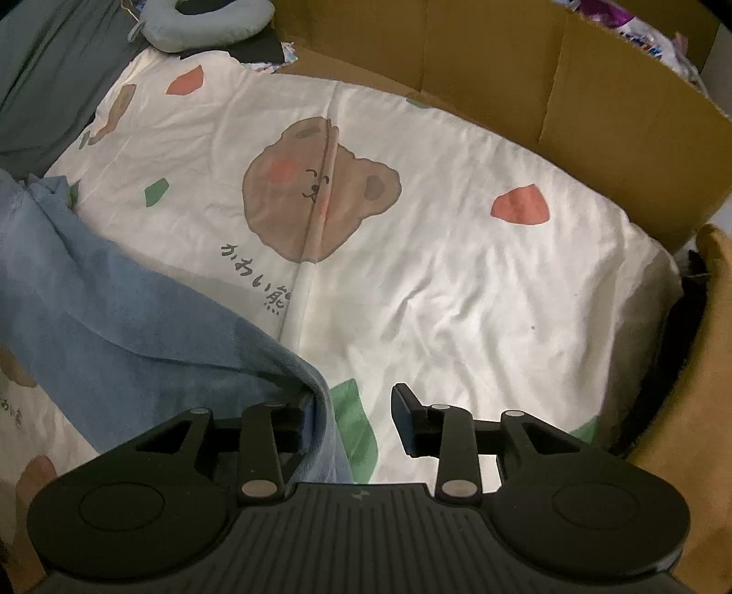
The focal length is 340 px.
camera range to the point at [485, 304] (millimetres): 283
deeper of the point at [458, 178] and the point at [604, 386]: point at [458, 178]
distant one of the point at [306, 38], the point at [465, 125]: point at [306, 38]
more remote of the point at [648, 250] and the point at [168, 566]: point at [648, 250]
